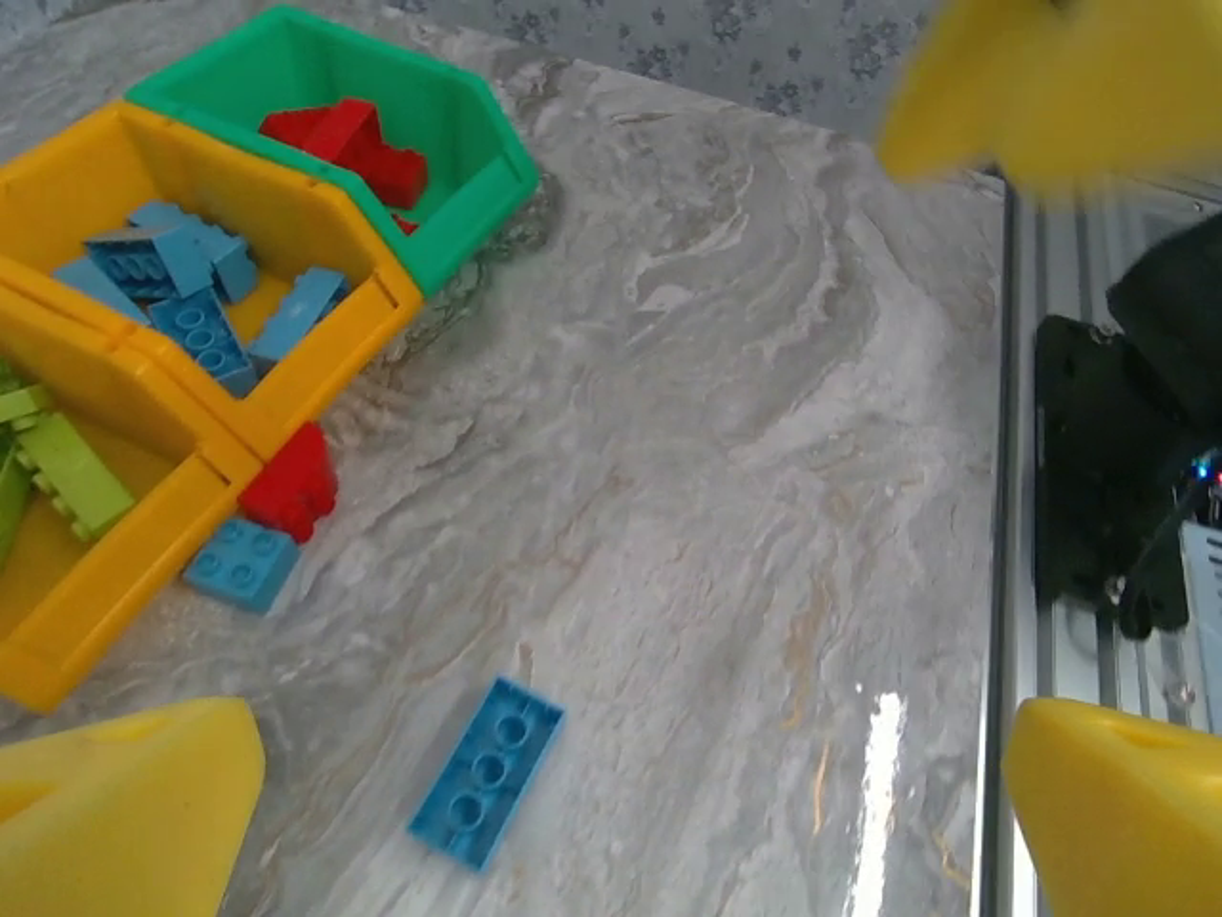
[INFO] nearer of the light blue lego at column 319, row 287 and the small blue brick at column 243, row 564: the small blue brick
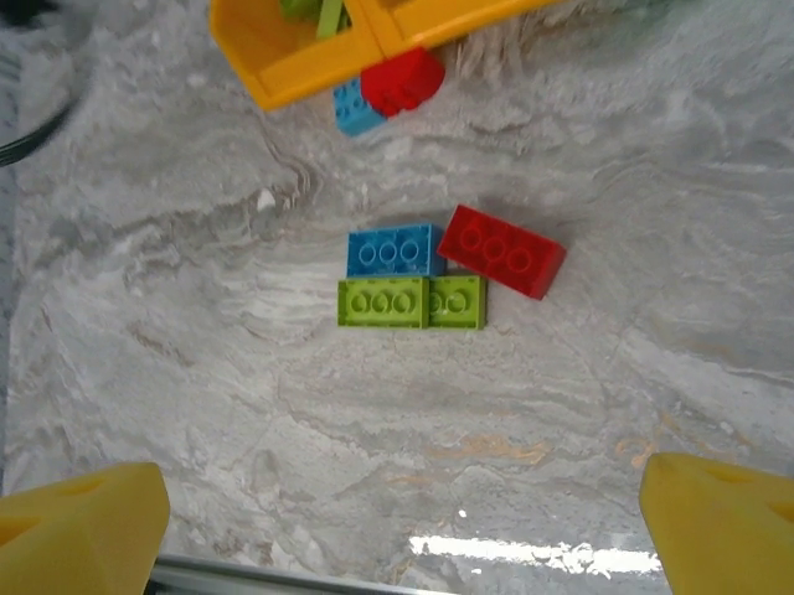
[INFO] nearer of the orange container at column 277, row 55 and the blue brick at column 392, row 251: the blue brick
